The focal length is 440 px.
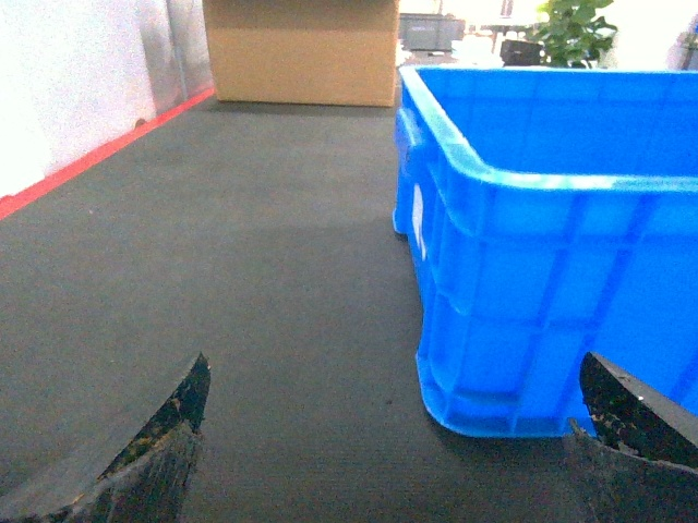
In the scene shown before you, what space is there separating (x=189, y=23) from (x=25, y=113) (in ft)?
2.388

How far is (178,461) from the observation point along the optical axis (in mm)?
83

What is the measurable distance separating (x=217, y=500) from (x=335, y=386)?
102 mm

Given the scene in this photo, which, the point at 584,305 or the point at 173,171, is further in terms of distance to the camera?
the point at 173,171

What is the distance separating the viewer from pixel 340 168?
2.350 feet

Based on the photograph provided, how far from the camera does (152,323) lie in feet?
1.201

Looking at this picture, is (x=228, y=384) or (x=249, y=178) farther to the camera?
(x=249, y=178)

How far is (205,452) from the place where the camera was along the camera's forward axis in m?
0.267

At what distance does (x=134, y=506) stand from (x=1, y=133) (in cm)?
71.8

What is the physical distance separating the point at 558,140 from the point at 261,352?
0.393m

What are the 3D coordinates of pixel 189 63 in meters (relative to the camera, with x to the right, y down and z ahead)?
(-0.474, -0.576, 1.219)

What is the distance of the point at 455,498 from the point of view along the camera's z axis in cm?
24.7

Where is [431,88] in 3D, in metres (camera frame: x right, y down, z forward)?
(0.073, -0.190, 0.459)

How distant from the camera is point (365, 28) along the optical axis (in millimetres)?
1044

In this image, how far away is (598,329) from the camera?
0.224 meters

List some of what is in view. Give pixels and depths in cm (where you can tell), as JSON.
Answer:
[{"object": "cardboard box", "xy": [300, 49]}, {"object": "table", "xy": [219, 274], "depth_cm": 43.0}]

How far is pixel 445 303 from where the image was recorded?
252 mm

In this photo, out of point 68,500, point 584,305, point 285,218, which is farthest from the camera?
point 285,218
